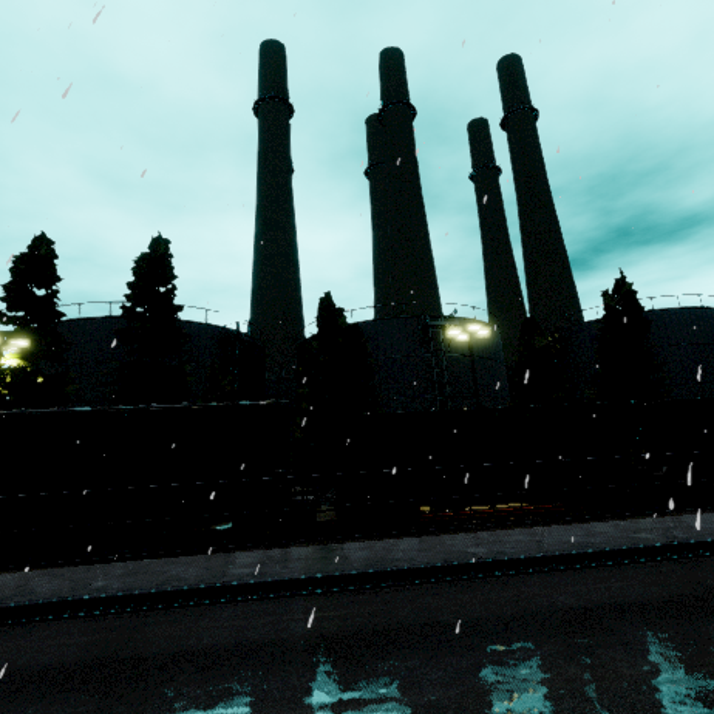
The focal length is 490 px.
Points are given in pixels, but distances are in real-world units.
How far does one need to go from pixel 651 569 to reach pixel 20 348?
1140 inches

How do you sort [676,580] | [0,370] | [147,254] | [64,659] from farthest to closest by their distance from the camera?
[147,254]
[0,370]
[676,580]
[64,659]

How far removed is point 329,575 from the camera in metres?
10.8

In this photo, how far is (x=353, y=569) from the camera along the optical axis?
11.4m

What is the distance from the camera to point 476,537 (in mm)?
15553

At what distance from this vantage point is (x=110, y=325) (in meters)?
32.6

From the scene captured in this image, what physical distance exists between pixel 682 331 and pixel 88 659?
146ft

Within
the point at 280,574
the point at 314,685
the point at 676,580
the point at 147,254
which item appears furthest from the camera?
the point at 147,254

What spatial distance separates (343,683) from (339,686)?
0.31 feet

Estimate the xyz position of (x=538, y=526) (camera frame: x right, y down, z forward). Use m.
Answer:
(6.62, 6.10, 18.35)

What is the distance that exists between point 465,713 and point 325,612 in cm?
444

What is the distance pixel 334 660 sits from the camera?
21.6ft

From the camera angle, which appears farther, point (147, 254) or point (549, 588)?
point (147, 254)

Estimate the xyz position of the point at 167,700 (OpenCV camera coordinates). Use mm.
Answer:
(-2092, 3778, 5704)

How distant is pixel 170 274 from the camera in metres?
29.6

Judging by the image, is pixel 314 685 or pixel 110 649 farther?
pixel 110 649

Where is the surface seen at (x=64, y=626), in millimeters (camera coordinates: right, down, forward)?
(-5254, 4802, 9193)

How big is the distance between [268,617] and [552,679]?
506 cm

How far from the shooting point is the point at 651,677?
546cm

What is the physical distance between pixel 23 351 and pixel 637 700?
28322mm

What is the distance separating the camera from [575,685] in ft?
17.7

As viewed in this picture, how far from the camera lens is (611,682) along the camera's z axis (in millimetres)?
5411

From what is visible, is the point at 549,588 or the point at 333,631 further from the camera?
the point at 549,588
